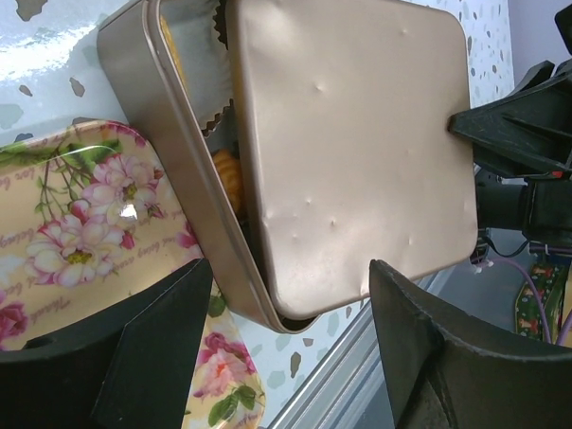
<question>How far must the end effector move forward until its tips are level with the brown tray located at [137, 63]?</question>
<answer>That'd be 63mm.</answer>
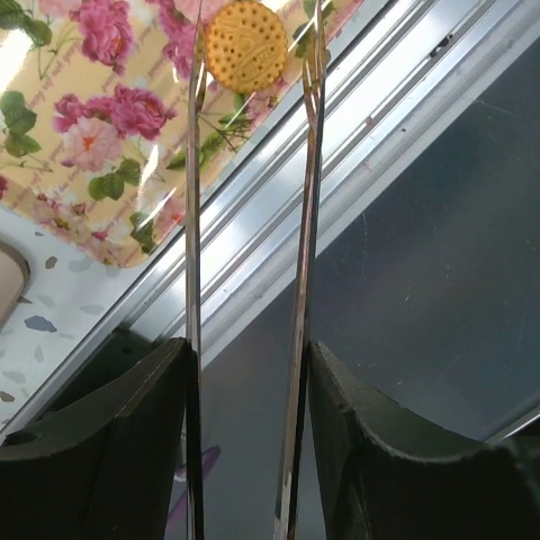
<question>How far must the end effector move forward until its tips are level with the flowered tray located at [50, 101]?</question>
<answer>That'd be 158mm.</answer>
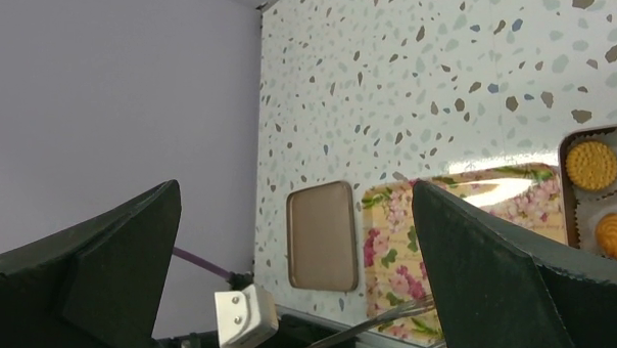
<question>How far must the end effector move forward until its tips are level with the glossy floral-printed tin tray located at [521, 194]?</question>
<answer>That'd be 167mm.</answer>
